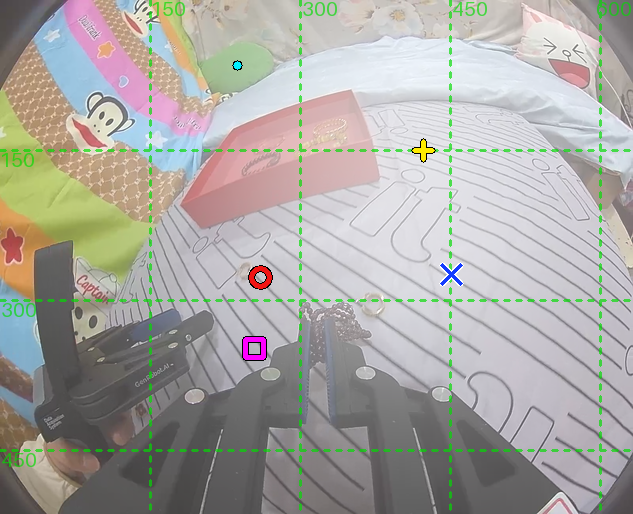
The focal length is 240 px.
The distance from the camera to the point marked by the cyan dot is 75.8 centimeters.
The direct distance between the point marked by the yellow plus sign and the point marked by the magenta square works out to 28.0 centimeters.
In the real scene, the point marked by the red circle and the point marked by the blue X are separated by 16.2 centimeters, point to point.
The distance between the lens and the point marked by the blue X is 16.1 centimeters.
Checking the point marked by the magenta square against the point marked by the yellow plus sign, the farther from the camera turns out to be the point marked by the yellow plus sign.
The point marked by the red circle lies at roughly 22.1 centimeters from the camera.
